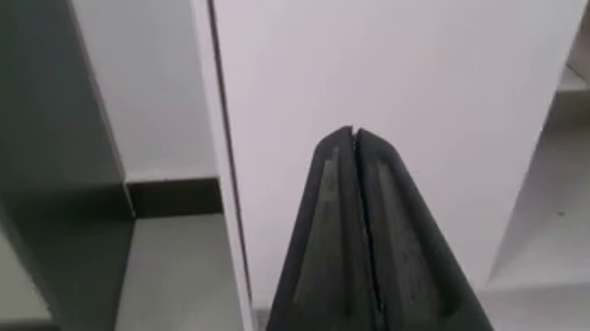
If I'm looking through this camera, how far away is the point at column 534, row 119?
(A) 73.5 cm
(B) 110.5 cm
(C) 48.9 cm

C

Measure how far the point at column 534, row 119 and the point at column 48, row 309 are from each other.
(A) 99.9 cm
(B) 30.6 cm
(C) 55.2 cm

C

Which is further into the scene, the point at column 73, row 7 or the point at column 422, row 117?
(A) the point at column 422, row 117
(B) the point at column 73, row 7

B

How much more depth does the point at column 232, row 275 have than the point at column 48, row 309?
(A) 38.2 cm
(B) 26.7 cm

B

Which is the more distant of the point at column 182, row 157 and the point at column 97, row 257?
(A) the point at column 97, row 257
(B) the point at column 182, row 157

B

Please compute the straight-line distance between the point at column 422, row 117 and the point at column 182, row 157.
(A) 91.9 cm
(B) 153.5 cm
(C) 32.9 cm
(D) 55.0 cm

D

